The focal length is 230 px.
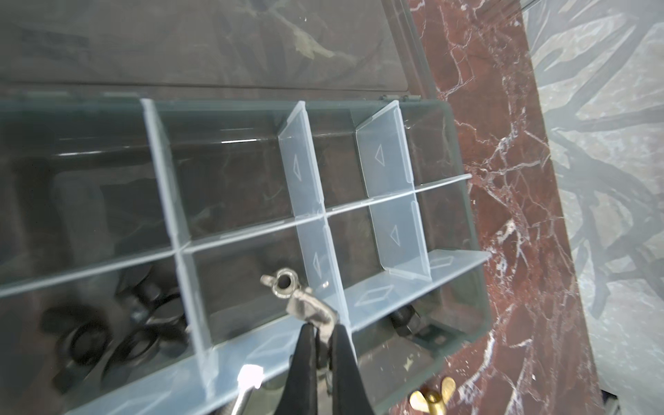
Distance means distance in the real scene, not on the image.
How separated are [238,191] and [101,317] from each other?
0.10m

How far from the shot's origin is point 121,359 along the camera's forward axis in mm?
120

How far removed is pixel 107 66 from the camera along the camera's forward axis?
139 mm

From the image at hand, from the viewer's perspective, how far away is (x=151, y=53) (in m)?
0.15

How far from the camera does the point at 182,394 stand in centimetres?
10.7

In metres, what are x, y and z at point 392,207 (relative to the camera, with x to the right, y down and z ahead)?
(0.049, 0.001, 0.187)

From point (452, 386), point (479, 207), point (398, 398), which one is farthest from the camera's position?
point (479, 207)

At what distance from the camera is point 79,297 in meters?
0.12

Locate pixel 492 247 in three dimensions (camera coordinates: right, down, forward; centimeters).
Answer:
(21.5, 5.0, 30.7)

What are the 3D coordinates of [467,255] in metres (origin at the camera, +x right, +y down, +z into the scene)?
(0.119, 0.040, 0.204)

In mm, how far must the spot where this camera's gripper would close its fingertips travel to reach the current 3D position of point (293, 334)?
55

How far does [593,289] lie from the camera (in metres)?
0.44

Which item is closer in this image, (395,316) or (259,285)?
(259,285)

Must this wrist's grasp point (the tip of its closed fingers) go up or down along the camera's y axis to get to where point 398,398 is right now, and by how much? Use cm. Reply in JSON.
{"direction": "down", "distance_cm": 7.2}

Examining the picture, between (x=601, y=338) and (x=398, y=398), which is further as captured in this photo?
(x=601, y=338)

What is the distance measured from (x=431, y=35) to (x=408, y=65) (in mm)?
65

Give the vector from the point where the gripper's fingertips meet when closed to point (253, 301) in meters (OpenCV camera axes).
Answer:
(-0.053, 0.011, 0.069)

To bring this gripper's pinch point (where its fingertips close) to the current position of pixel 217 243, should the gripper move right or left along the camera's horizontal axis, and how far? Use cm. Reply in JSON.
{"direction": "left", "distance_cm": 5.1}

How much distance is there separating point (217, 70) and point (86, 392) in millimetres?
193

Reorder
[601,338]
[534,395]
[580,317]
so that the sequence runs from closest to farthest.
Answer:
[534,395] → [580,317] → [601,338]

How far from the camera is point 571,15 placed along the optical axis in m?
0.39

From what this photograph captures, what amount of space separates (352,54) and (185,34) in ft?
0.46

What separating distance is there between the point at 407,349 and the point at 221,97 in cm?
23.9

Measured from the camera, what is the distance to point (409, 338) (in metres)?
0.21

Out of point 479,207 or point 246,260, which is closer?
point 246,260

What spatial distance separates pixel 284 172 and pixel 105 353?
14.4cm

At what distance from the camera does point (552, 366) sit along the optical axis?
13.82 inches
